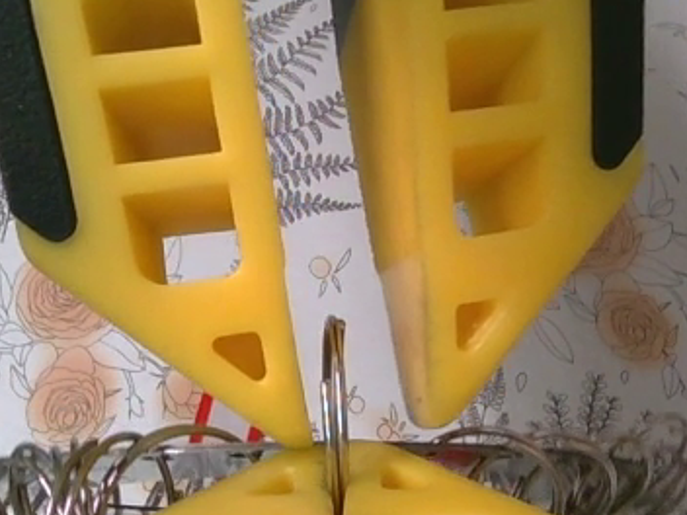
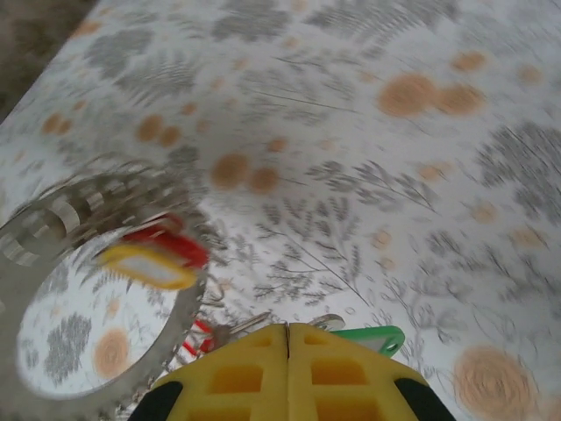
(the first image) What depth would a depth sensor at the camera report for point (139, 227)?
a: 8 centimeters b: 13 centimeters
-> a
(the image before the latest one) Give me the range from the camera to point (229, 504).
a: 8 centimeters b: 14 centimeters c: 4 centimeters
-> a
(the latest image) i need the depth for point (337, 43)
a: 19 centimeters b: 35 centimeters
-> b
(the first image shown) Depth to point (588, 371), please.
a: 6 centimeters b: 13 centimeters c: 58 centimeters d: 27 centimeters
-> d
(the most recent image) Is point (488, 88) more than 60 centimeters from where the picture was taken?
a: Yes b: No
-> b
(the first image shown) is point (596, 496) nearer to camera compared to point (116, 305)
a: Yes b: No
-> b
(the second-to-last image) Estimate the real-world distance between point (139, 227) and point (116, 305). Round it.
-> 1 centimeter.
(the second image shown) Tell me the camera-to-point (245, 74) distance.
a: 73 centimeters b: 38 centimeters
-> b
